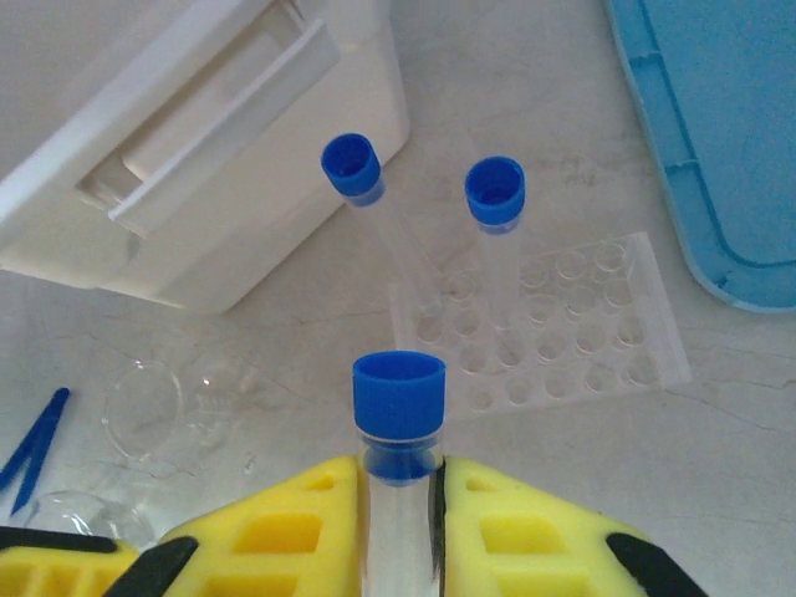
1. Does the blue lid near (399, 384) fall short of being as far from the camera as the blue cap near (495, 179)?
Yes
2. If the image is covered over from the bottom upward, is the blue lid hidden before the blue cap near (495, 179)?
Yes
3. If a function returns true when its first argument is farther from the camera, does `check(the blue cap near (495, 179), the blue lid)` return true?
Yes
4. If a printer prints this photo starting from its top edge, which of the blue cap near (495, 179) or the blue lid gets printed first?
The blue cap
